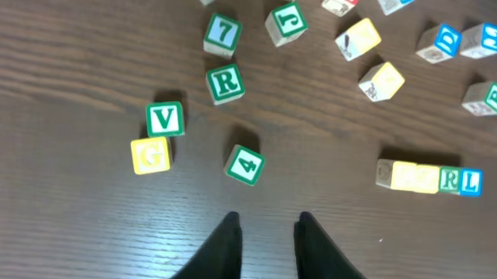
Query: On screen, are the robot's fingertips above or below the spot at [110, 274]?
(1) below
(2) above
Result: (2) above
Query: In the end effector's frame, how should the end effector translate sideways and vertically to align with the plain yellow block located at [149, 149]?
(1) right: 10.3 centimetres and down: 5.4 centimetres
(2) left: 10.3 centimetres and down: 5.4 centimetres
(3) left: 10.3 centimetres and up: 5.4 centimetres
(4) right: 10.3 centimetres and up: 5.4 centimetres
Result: (2) left: 10.3 centimetres and down: 5.4 centimetres
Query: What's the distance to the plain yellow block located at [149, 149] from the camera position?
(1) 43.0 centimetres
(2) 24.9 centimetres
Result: (2) 24.9 centimetres
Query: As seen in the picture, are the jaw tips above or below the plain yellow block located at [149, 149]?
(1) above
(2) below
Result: (2) below
